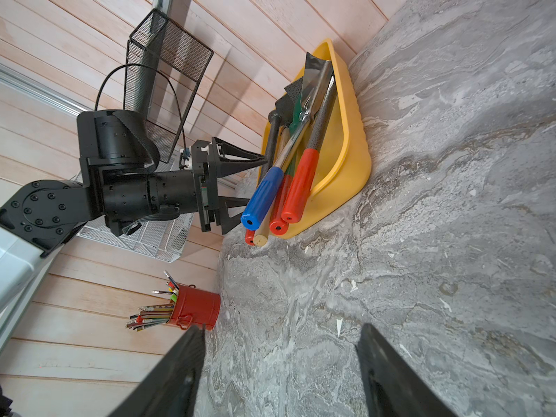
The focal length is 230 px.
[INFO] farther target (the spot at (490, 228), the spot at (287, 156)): spot at (287, 156)
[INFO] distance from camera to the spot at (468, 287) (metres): 0.197
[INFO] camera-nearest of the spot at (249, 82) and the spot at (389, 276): spot at (389, 276)
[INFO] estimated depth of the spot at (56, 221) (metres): 0.251
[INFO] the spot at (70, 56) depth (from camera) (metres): 0.653
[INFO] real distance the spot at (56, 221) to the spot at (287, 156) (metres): 0.302
